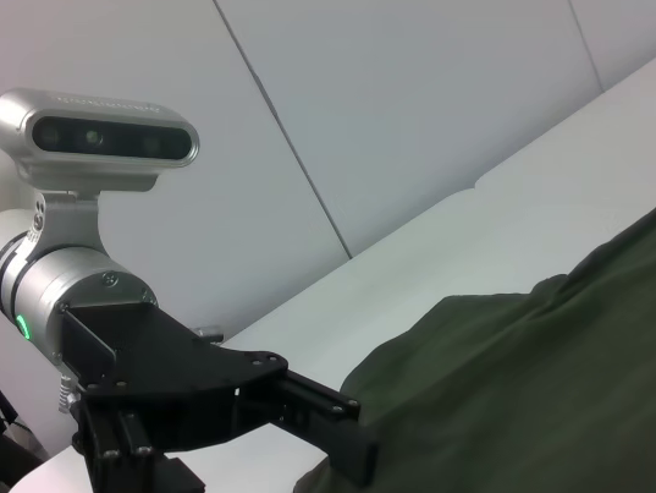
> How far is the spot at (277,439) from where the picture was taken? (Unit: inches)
23.0 in
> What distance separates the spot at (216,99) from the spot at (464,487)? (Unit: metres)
0.513 m
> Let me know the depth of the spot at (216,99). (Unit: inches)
31.2 in
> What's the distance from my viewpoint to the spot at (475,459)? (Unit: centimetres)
43.5 cm
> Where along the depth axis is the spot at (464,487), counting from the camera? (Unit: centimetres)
42.1 cm
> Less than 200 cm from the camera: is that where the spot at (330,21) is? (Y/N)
Y
